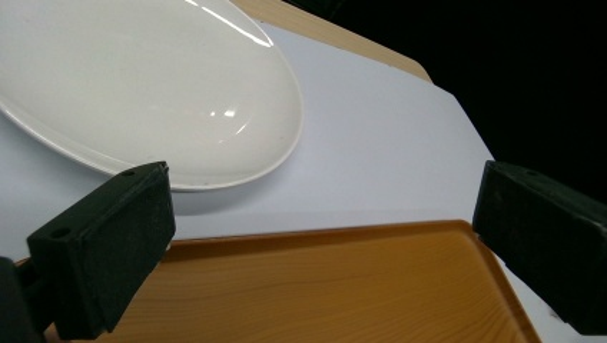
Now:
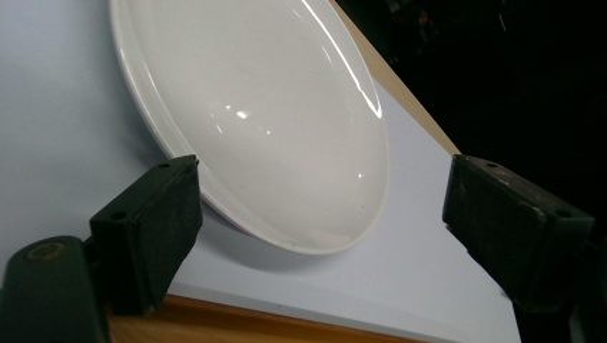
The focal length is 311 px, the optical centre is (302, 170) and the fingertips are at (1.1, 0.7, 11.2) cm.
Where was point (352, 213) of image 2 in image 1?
[271, 145]
